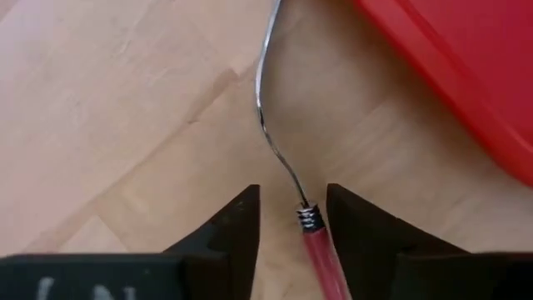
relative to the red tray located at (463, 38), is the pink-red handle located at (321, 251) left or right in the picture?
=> left
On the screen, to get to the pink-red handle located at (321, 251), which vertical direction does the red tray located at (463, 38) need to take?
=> down
